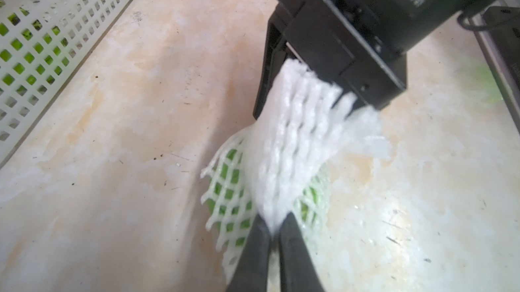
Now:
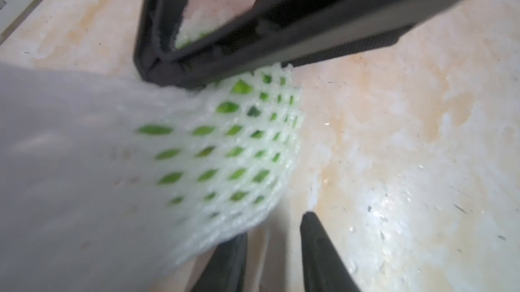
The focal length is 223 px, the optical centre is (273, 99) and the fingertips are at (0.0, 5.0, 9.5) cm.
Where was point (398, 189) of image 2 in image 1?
[339, 230]
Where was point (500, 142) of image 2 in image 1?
[421, 175]
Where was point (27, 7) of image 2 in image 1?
[35, 119]
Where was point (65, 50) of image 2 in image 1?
[65, 151]
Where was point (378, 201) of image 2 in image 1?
[324, 244]
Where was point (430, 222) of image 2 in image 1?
[367, 256]
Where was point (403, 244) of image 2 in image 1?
[346, 279]
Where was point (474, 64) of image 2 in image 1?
[397, 109]
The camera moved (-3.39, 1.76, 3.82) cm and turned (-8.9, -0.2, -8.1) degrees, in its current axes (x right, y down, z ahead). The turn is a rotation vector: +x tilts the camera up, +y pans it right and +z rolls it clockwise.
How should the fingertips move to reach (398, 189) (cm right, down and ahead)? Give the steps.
In image 1: (339, 230)
Lens distortion: small
Corrected for the turn = (339, 230) rotated by (8.9, 0.2, 8.1) degrees = (319, 194)
Disparity in x = 319 - 398 = -79 px
Pixels from centre = 319 - 273 = 46 px
Depth = (focal length · move right - pixels from centre · move ahead) / disparity = (223 · (-3.39) - 46 · 3.82) / (-79) = (-755.97 - 175.72) / (-79) = -931.69 / (-79) = 11.8 cm
Right of the camera ≈ 6.6 cm
Down from the camera ≈ 4.5 cm
Offset = (right, down, depth) - fingertips = (6.6, 4.5, 11.8) - (0.0, 5.0, 9.5) = (6.6, -0.5, 2.3) cm
Between the fingers? no
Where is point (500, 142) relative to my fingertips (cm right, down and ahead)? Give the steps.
In image 1: (421, 175)
Lens distortion: small
Corrected for the turn = (421, 175) rotated by (8.9, 0.2, 8.1) degrees = (406, 157)
Disparity in x = 406 - 500 = -94 px
Pixels from centre = 406 - 273 = 133 px
Depth = (focal length · move right - pixels from centre · move ahead) / disparity = (223 · (-3.39) - 133 · 3.82) / (-94) = (-755.97 - 508.06) / (-94) = -1264.03 / (-94) = 13.4 cm
Right of the camera = (x - centre x) · depth / focal length = (500 - 273) · 13.4 / 223 = 13.6 cm
Down from the camera = (y - centre y) · depth / focal length = (142 - 99) · 13.4 / 223 = 2.6 cm
Offset = (right, down, depth) - fingertips = (13.6, 2.6, 13.4) - (0.0, 5.0, 9.5) = (13.6, -2.4, 3.9) cm
Between the fingers? no
